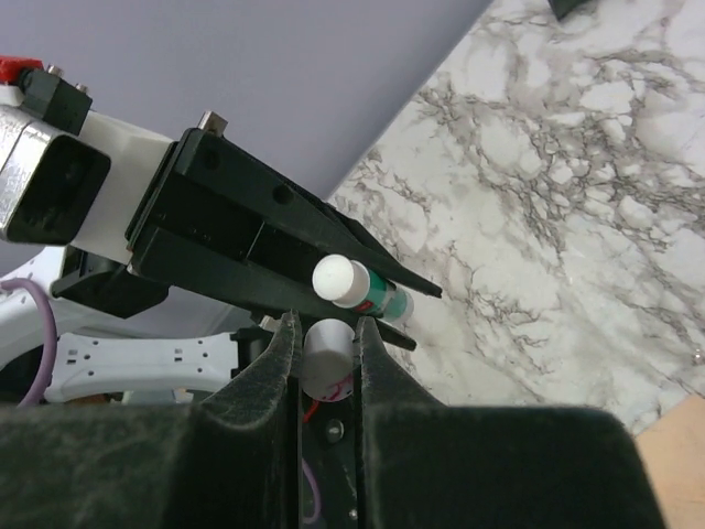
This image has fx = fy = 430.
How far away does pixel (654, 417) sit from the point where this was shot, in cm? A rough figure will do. It's 37 cm away.
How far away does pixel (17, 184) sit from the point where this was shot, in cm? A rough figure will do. It's 14 cm away.
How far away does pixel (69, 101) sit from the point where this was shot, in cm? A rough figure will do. It's 15 cm away.
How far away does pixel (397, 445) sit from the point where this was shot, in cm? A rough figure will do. It's 3 cm away.
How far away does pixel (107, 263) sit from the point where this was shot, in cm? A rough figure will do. It's 28 cm away.
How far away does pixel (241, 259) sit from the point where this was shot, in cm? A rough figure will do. It's 19 cm away.
